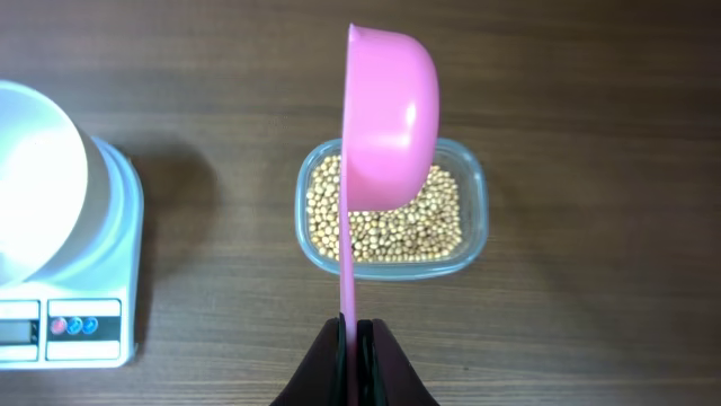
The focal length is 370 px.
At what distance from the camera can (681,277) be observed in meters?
0.37

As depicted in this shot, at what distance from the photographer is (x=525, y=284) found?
0.37 meters

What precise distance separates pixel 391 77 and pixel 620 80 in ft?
1.43

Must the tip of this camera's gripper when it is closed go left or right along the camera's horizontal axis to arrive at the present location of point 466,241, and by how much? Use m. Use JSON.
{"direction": "right", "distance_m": 0.095}

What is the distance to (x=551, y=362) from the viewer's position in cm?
35.3

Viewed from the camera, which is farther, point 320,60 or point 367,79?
point 320,60

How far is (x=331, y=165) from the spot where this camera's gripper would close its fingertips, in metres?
0.23

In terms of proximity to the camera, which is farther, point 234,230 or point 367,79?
point 234,230

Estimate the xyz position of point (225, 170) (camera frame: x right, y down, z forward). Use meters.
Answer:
(-0.137, -0.033, 0.381)

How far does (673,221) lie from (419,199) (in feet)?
0.92

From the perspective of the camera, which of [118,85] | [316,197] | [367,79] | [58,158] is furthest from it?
[118,85]

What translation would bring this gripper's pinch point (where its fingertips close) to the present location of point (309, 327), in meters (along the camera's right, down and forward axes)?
(-0.046, 0.086, 0.259)

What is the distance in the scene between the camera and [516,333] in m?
0.36

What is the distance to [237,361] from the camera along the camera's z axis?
345mm

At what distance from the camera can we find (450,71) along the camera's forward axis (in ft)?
1.35

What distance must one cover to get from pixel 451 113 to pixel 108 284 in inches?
15.01

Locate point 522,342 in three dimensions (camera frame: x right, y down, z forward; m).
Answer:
(0.162, 0.137, 0.356)

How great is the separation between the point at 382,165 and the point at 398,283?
26.9 centimetres

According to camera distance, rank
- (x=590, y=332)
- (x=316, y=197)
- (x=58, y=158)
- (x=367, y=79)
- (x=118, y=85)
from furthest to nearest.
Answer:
1. (x=118, y=85)
2. (x=590, y=332)
3. (x=58, y=158)
4. (x=316, y=197)
5. (x=367, y=79)

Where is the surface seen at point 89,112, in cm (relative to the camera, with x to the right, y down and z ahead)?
(-28.8, -9.7, 39.0)

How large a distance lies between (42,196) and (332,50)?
0.32 meters

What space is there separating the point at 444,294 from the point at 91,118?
415mm

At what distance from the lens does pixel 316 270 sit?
0.36m

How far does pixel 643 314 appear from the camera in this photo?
0.36m

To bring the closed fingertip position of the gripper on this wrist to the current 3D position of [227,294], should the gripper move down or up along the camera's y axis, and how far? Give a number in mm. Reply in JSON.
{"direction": "down", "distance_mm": 56}

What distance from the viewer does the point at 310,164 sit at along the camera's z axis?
0.31 metres

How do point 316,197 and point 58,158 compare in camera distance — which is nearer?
point 316,197
